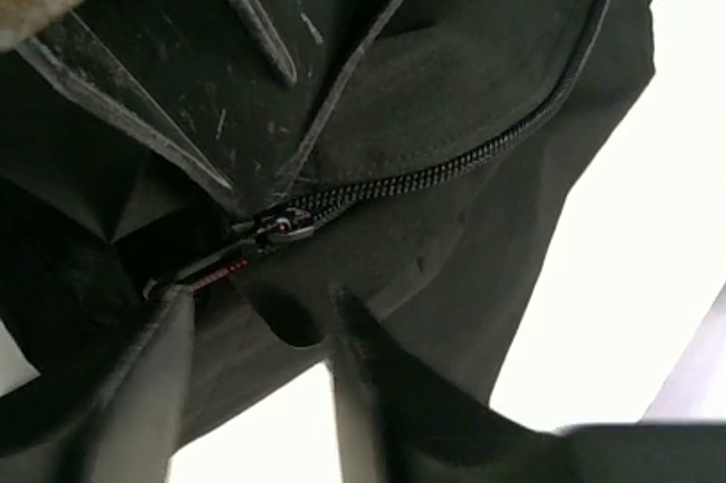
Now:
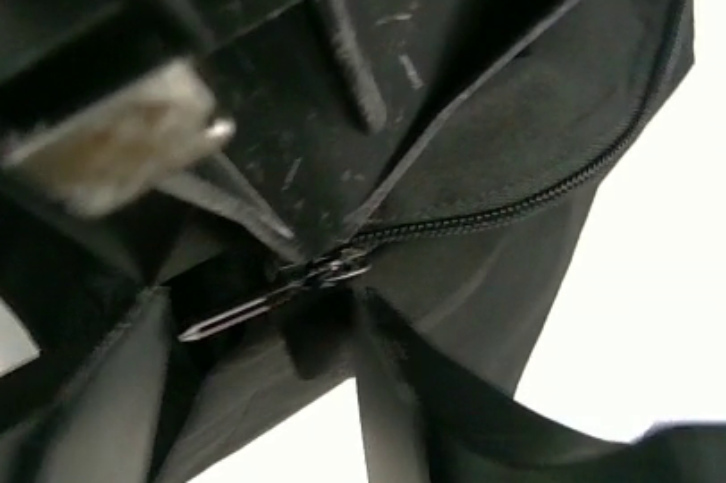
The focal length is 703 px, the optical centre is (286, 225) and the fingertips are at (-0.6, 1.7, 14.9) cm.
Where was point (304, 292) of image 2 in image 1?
[259, 254]
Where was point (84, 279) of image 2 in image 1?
[58, 271]
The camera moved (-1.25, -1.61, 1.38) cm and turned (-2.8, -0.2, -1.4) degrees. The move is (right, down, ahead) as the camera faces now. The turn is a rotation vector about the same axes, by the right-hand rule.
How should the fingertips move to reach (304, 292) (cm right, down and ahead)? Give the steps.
Match in image 1: (259, 254)
Lens distortion: small
Without the rotation = (259, 254) rotated by (2.8, 0.2, 1.4) degrees = (261, 219)
Shift in y = 219 - 292 = -73 px
Pixels from centre = 219 - 225 = -6 px
Depth = (focal length * move down - pixels from centre * move ahead) / shift = (703 * (-1.61) - (-6) * 1.38) / (-73) = (-1131.83 - (-8.28)) / (-73) = -1123.55 / (-73) = 15.4 cm
Right of the camera = (x - centre x) * depth / focal length = (304 - 286) * 15.4 / 703 = 0.4 cm
Down from the camera = (y - centre y) * depth / focal length = (292 - 225) * 15.4 / 703 = 1.5 cm
Offset = (right, down, depth) - fingertips = (0.4, 1.5, 15.4) - (-0.6, 1.7, 14.9) = (1.0, -0.2, 0.5) cm
If I closed now, would that point be between the fingertips? yes
